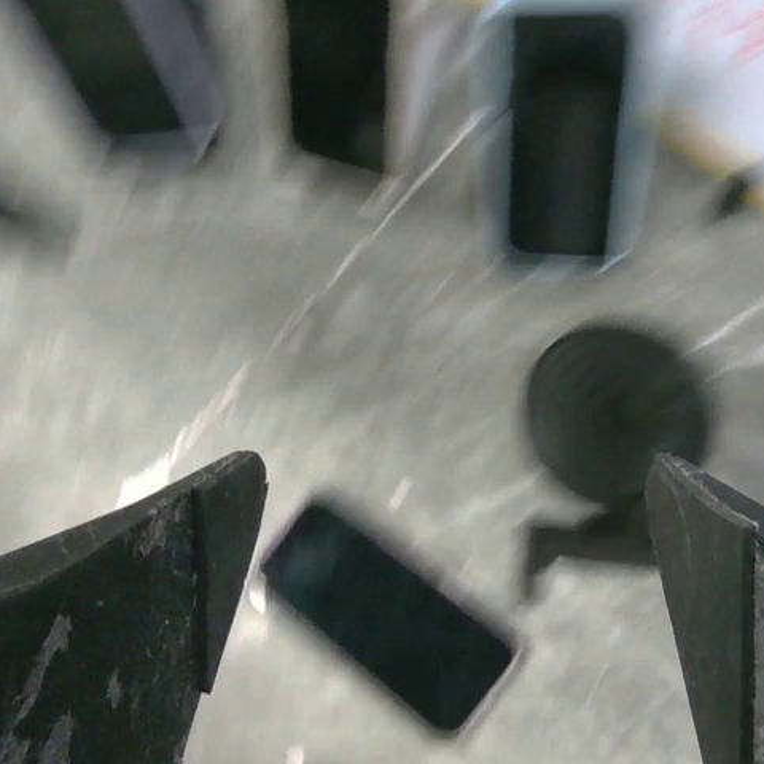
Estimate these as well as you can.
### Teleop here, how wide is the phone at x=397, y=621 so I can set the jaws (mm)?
63

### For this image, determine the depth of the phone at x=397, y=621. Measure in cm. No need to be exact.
39

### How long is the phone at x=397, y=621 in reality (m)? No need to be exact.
0.15

